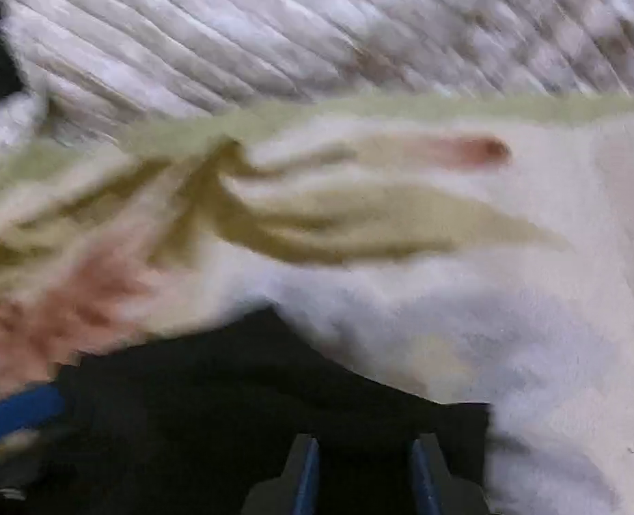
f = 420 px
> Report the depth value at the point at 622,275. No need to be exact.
Roughly 15 centimetres.
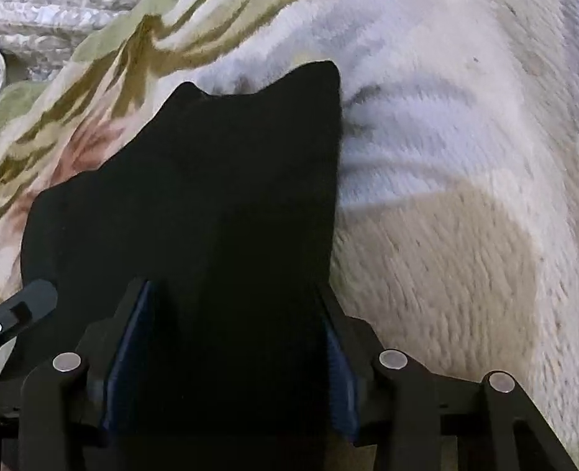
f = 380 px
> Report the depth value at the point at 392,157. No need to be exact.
Roughly 12 centimetres.
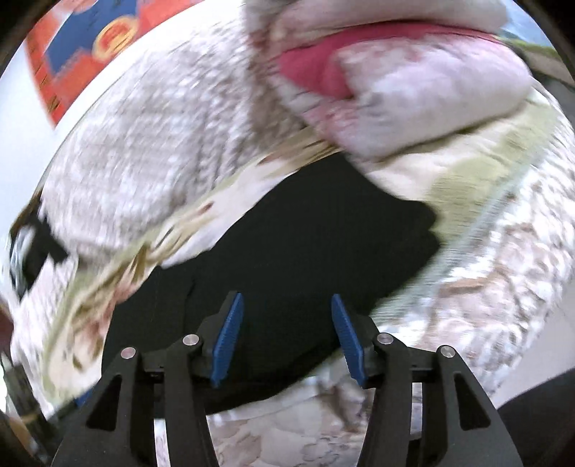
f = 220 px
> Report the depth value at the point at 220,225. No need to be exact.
Roughly 33 centimetres.
